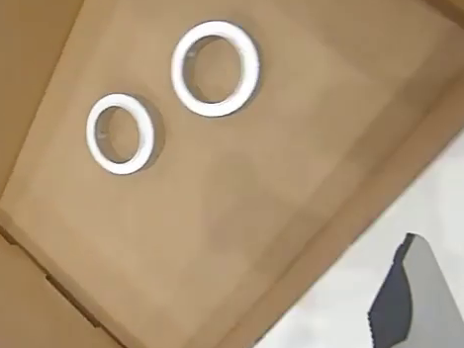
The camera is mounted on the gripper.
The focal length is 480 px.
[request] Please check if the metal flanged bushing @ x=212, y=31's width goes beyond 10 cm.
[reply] no
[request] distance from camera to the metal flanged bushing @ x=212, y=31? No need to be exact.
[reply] ~25 cm
